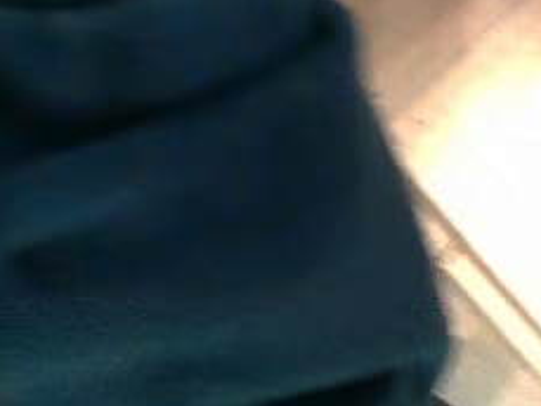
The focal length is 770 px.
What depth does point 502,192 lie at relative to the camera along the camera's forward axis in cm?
31.3

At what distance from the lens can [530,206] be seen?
319 mm

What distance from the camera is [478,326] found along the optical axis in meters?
0.32

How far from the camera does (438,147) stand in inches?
11.82

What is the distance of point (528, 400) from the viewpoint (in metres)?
0.33

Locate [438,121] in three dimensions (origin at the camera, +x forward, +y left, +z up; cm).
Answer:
(29.8, -6.6, 3.2)

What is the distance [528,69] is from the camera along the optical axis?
30.8 cm

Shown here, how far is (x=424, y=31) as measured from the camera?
0.29 m

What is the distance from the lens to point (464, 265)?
0.31 m

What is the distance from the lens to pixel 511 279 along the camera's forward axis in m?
0.32
